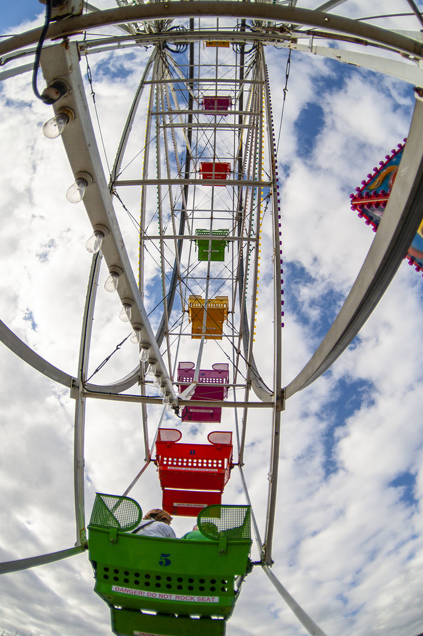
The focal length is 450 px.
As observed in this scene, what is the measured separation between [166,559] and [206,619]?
0.86 meters

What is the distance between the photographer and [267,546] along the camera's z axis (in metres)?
6.29

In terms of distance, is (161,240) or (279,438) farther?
(161,240)

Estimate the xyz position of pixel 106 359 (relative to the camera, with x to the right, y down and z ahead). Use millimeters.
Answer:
(-1709, 677, 7345)

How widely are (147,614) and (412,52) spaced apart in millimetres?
5303

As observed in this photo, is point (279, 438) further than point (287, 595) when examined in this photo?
Yes

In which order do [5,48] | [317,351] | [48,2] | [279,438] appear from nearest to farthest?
1. [48,2]
2. [5,48]
3. [317,351]
4. [279,438]

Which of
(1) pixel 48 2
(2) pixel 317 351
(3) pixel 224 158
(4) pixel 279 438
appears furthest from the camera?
(3) pixel 224 158

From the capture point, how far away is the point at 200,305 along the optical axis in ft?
42.5

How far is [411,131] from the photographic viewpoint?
10.6ft

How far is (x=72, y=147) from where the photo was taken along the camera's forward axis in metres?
4.24

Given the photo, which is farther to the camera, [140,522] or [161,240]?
[161,240]

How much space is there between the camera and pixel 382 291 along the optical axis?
149 inches

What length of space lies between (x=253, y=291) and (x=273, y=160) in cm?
259

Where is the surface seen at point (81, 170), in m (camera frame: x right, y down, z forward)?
(-1.27, -1.45, 4.39)

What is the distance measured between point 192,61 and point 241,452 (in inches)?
416

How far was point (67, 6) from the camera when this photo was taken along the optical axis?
12.0 ft

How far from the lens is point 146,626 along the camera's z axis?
15.0 feet

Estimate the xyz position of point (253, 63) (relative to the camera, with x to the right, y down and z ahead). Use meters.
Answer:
(1.06, -6.46, 11.37)

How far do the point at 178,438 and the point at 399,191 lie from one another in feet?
23.9

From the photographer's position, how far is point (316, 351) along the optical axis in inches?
190

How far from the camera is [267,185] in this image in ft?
27.0

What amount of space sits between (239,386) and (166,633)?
220 inches
